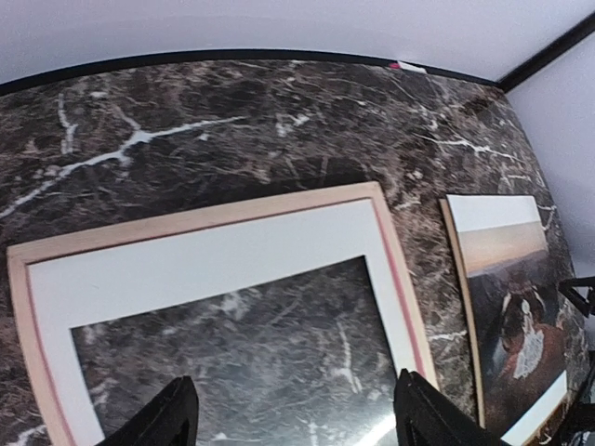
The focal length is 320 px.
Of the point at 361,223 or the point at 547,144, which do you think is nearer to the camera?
the point at 361,223

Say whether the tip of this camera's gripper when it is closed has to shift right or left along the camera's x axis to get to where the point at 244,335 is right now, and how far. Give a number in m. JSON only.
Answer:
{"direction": "left", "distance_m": 0.038}

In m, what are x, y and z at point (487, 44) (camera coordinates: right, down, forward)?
(0.371, -0.338, 0.451)

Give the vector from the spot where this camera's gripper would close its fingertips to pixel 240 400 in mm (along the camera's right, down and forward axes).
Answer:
(-41, 83, 129)

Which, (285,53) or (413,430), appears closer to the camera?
(413,430)

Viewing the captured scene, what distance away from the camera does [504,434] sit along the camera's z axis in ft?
0.995

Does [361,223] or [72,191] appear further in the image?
[361,223]

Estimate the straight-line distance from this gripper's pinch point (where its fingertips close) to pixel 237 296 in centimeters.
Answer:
16.0

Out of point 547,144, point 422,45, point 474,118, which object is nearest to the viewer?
point 422,45

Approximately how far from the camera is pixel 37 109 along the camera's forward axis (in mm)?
220

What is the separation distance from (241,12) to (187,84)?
3.86 inches

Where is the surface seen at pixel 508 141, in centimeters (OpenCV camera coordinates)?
(42.6, -16.1, 50.7)

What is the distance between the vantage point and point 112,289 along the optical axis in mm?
208

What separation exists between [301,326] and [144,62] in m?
0.300

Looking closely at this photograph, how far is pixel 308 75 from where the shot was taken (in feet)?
1.133

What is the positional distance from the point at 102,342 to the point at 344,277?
0.212 meters

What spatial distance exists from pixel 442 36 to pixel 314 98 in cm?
27.7

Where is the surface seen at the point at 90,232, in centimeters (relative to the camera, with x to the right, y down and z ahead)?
(-15.0, 0.6, 20.8)

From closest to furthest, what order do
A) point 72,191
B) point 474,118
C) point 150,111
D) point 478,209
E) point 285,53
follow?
1. point 72,191
2. point 150,111
3. point 285,53
4. point 478,209
5. point 474,118

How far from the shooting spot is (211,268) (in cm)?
24.0

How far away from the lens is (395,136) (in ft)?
1.215

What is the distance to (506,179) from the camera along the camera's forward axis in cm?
45.8

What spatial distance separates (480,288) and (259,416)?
0.988ft

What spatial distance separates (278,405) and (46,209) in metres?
0.247

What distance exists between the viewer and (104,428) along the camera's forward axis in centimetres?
17.6

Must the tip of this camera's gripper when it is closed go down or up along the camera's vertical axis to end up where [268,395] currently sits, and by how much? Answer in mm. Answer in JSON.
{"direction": "down", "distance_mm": 83}

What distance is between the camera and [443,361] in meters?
0.303
